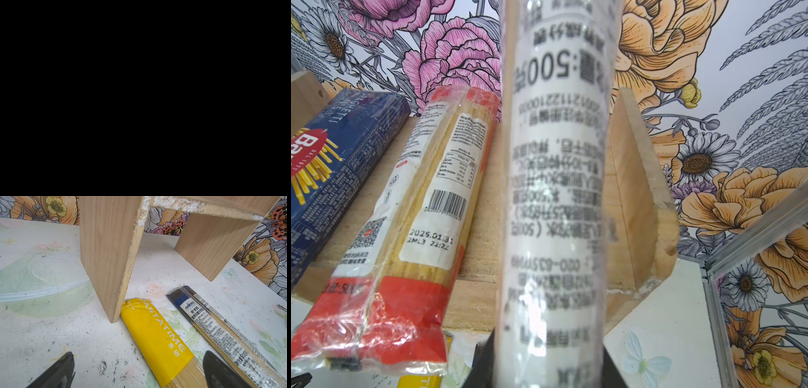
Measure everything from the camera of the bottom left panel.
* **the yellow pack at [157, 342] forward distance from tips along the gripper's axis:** 9.9 cm
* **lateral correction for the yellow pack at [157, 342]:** right
